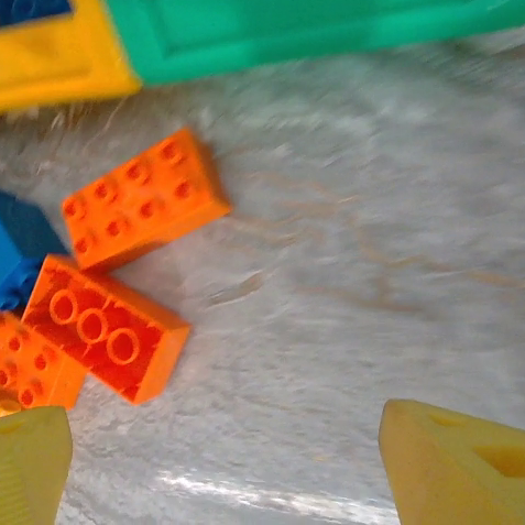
- To put the overturned orange brick at (104,343) at the image centre by sliding the object itself, should it move right or left?
= right
- If the wrist turned the camera toward the studs-up orange brick at (142,200), would it be turning left or right?
= left
- Which image direction, left or right, takes a centred tool toward the overturned orange brick at (104,343)?
= left
